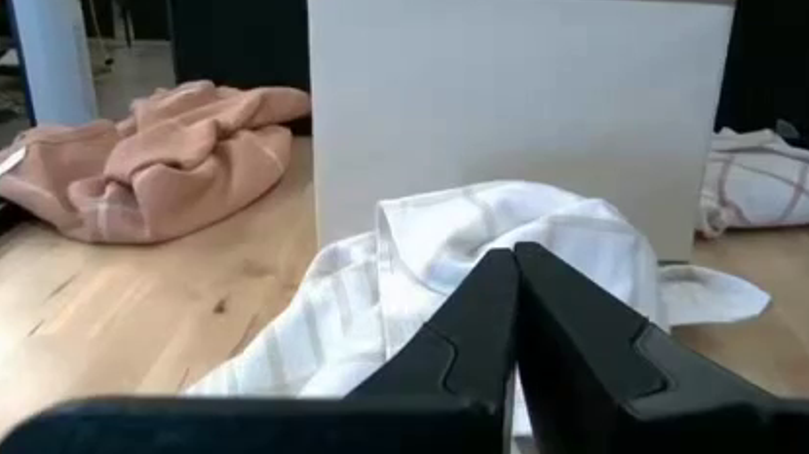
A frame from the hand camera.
Question: how do i move the hand so it points straight at the towel near (386, 273), left/right and up/down
Answer: left by 5.3 cm, down by 11.5 cm

Question: Give the along-axis distance from the fingertip plane to the towel near (386, 273).
Answer: 19.9 cm

